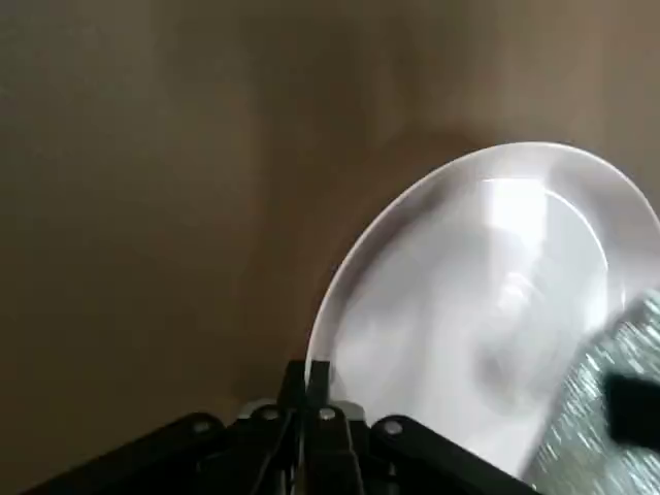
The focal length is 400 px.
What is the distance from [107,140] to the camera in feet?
0.426

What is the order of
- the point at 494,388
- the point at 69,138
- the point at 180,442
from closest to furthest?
1. the point at 180,442
2. the point at 69,138
3. the point at 494,388

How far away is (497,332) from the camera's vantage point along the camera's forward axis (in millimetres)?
176

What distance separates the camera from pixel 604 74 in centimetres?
17.6

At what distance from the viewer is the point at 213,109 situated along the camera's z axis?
5.39 inches

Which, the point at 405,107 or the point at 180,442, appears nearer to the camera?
the point at 180,442

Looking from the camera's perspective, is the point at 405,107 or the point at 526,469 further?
the point at 526,469

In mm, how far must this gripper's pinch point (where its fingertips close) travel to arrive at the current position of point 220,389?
36

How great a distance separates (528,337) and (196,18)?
185 mm

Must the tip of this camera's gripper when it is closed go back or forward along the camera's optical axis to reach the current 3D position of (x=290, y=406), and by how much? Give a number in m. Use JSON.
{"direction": "back", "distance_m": 0.039}

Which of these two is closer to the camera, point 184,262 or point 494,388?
point 184,262

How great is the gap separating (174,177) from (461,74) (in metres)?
0.117

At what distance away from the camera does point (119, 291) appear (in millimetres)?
140

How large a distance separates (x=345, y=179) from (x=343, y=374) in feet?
0.248

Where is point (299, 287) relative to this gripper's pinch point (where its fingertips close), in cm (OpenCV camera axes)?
(-0.4, -3.7, 0.1)

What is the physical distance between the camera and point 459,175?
152 millimetres

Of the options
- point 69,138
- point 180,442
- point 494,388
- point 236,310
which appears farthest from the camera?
point 494,388

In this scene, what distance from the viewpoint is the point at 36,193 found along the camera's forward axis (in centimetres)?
12.8

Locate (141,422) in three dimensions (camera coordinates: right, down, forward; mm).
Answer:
(-72, 64, 151)

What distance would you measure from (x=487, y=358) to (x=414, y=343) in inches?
1.54

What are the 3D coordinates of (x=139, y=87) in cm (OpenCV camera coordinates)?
(-6.3, -5.4, 12.9)

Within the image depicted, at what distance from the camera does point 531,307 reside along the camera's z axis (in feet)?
0.589

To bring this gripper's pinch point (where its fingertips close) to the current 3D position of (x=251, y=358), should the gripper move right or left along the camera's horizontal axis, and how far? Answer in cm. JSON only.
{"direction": "left", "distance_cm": 2.4}

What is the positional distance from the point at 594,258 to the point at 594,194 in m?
0.033

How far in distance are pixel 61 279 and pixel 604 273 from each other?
0.747ft

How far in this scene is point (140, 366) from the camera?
147 mm

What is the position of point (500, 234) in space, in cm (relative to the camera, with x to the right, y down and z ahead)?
(7.0, -0.8, 16.7)
